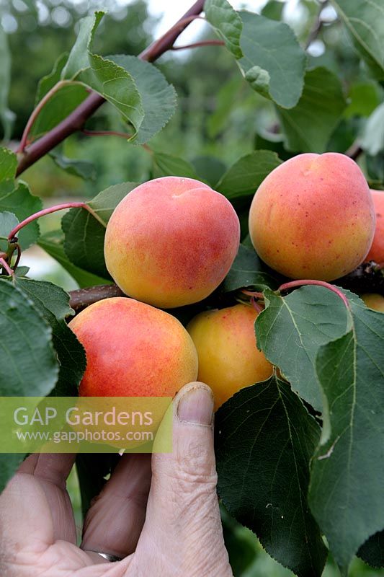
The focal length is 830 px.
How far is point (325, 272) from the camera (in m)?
0.345
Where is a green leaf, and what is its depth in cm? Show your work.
Location: (103, 75)
Opposite edges: (77, 37), (142, 140)
Span in pixels = sqrt((142 - 77)^2 + (140 - 37)^2) = 122 px
Real span: about 4.9 cm
Depth = focal length * real span / span in pixels = 830 * 4.9 / 122 = 33.3 cm
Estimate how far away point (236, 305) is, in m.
0.353
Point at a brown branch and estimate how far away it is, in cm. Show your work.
Location: (92, 296)
Opposite edges: (69, 301), (119, 288)
Span in pixels = sqrt((119 - 69)^2 + (301 - 288)^2) = 52 px
Real span: about 2.2 cm
Depth = focal length * real span / span in pixels = 830 * 2.2 / 52 = 35.1 cm
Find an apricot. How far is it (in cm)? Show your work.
Location: (171, 241)
Opposite edges: (112, 276), (231, 207)
Span in pixels = sqrt((231 - 112)^2 + (276 - 207)^2) = 138 px
Real span: about 5.4 cm
Depth = focal length * real span / span in pixels = 830 * 5.4 / 138 = 32.5 cm
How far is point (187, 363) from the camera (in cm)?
32.5
